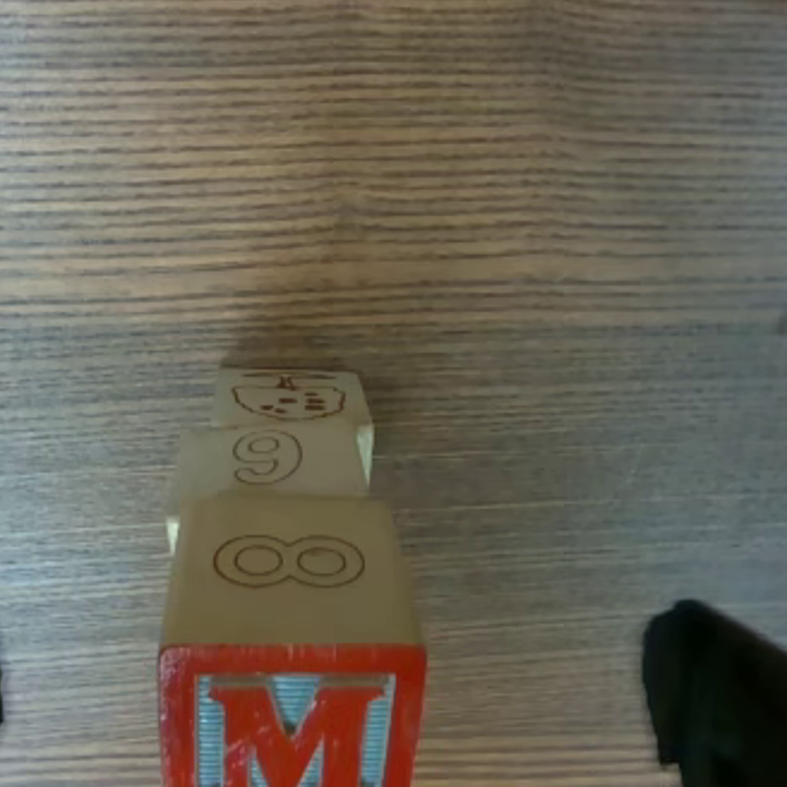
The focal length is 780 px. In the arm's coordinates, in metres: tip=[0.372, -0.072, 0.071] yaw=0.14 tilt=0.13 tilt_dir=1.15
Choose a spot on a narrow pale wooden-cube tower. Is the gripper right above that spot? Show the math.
Narrow pale wooden-cube tower: at (293, 644)
Spot straight below the gripper: (327, 642)
Offset right in the picture ≈ -0.003 m
Offset up in the picture ≈ 0.005 m
Picture right, in the arm's axes = (cos(yaw), sin(yaw)) = (cos(0.14), sin(0.14)) = (0.990, 0.140)
Picture up, in the arm's axes = (-sin(yaw), cos(yaw)) = (-0.140, 0.990)
Move = offset right · picture right + offset up · picture up = -0.003 · (0.990, 0.140) + 0.005 · (-0.140, 0.990) = (-0.004, 0.005) m
New position = tip + move = (0.372, -0.072) + (-0.004, 0.005) = (0.368, -0.067) m
Length of the move = √((-0.004)² + 0.005²) = 0.006 m
Lined up (within 0.02 m)? 0.006 < 0.02, so yes
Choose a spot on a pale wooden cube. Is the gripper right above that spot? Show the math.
Pale wooden cube: at (267, 397)
Spot straight below the gripper: (327, 642)
Offset right in the picture ≈ -0.008 m
Offset up in the picture ≈ 0.006 m
Picture right, in the arm's axes = (cos(yaw), sin(yaw)) = (cos(0.14), sin(0.14)) = (0.990, 0.140)
Picture up, in the arm's axes = (-sin(yaw), cos(yaw)) = (-0.140, 0.990)
Move = offset right · picture right + offset up · picture up = -0.008 · (0.990, 0.140) + 0.006 · (-0.140, 0.990) = (-0.009, 0.005) m
New position = tip + move = (0.372, -0.072) + (-0.009, 0.005) = (0.363, -0.067) m
Length of the move = √((-0.009)² + 0.005²) = 0.010 m
Lined up (within 0.02 m)? 0.010 < 0.02, so yes
